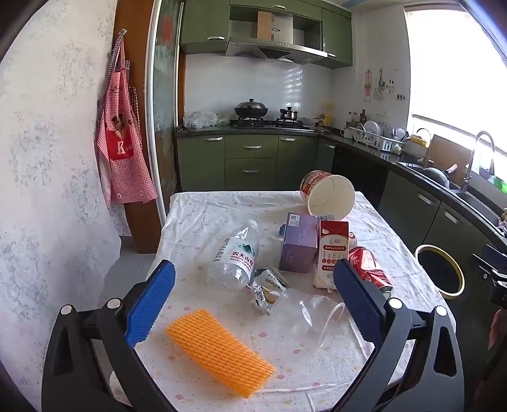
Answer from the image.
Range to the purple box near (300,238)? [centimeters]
30.4cm.
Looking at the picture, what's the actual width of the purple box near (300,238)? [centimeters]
5.5cm.
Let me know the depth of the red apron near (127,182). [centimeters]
91.2cm.
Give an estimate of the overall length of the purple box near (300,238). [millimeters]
104mm.
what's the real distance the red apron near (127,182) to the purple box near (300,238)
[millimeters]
994mm.
